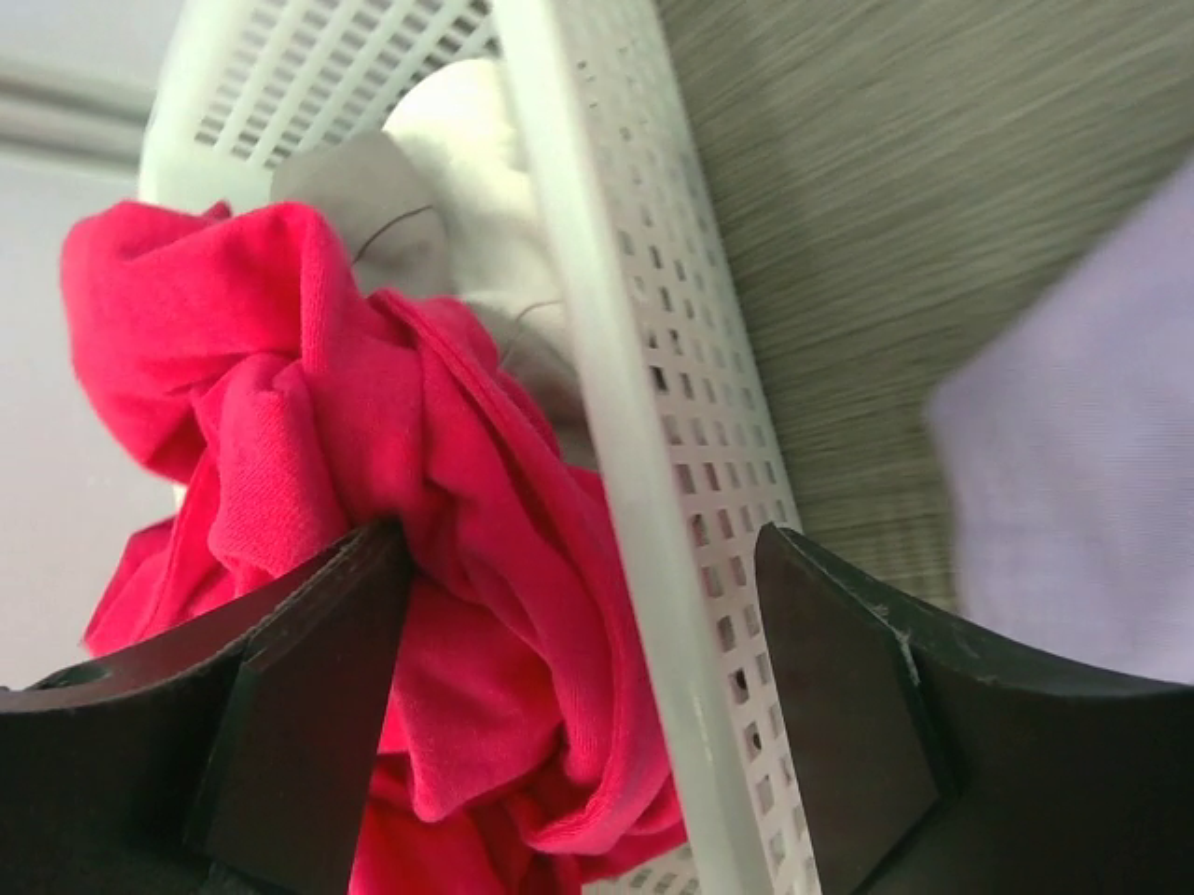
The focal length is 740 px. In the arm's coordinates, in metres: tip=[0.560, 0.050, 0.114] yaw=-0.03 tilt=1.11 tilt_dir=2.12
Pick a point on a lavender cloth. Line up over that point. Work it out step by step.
Lavender cloth: at (1064, 429)
Spot straight below the gripper: (582, 541)
Gap right in the picture ≈ 0.063 m
Gap up in the picture ≈ 0.023 m
Picture right, in the arm's axes = (cos(yaw), sin(yaw)) = (cos(-0.03), sin(-0.03)) = (1.000, -0.030)
Picture up, in the arm's axes = (-sin(yaw), cos(yaw)) = (0.030, 1.000)
Move = gap right * picture right + gap up * picture up = 0.063 * (1.000, -0.030) + 0.023 * (0.030, 1.000) = (0.064, 0.021) m
Goal = tip + move = (0.560, 0.050) + (0.064, 0.021) = (0.624, 0.071) m
Distance to move = sqrt(0.064^2 + 0.021^2) = 0.067 m
Lined up to begin with (within 0.02 m)? 0.067 >= 0.02, so no
